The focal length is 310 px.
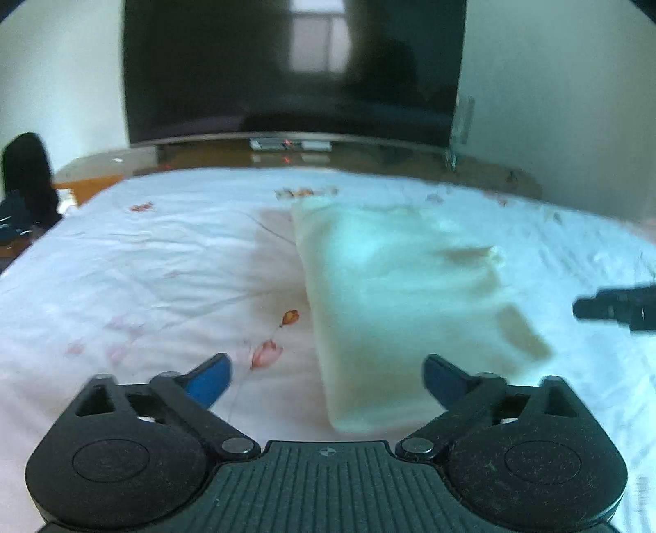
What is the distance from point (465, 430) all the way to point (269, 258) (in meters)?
0.271

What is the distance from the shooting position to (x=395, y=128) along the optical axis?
877mm

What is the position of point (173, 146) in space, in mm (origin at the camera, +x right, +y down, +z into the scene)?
(-582, -515, 967)

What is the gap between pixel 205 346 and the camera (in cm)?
21.8

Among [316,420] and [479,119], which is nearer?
[316,420]

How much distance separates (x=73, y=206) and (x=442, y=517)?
55.35 inches

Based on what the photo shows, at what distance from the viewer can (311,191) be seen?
0.463 m

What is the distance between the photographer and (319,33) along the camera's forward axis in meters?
0.687

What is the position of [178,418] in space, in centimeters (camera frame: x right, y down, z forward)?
(-4.1, 3.7, 7.1)

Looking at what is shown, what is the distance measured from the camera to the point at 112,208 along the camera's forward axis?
38.2 cm

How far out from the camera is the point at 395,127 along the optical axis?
87.2cm

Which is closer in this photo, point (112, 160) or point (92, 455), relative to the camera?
point (92, 455)

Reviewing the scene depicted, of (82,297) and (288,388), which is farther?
(82,297)

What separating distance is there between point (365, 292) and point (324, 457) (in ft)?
0.615

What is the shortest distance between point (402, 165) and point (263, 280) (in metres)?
0.814

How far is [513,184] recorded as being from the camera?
3.173ft

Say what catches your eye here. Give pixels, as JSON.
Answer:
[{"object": "pale cream garment", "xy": [402, 295]}]

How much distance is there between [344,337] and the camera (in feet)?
0.671
